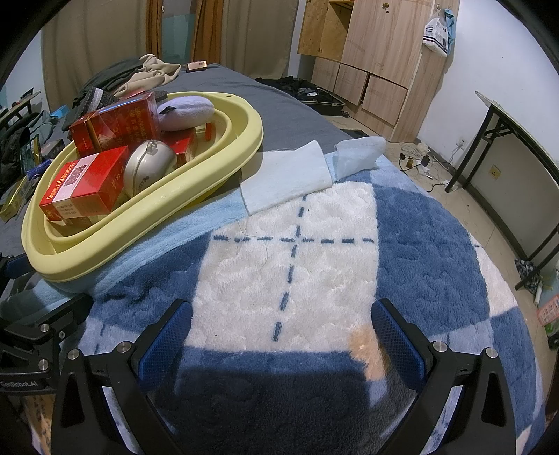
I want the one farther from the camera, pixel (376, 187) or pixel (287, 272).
pixel (376, 187)
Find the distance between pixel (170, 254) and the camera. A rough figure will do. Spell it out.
one hundred thirteen millimetres
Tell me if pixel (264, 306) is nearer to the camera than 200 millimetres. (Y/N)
Y
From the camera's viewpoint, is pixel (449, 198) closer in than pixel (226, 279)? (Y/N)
N
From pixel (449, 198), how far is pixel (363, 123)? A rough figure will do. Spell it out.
eight hundred eighty-four millimetres
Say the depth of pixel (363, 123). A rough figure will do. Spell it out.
one thousand four hundred forty-three millimetres
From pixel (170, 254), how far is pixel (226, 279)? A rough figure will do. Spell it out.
thirty-six millimetres
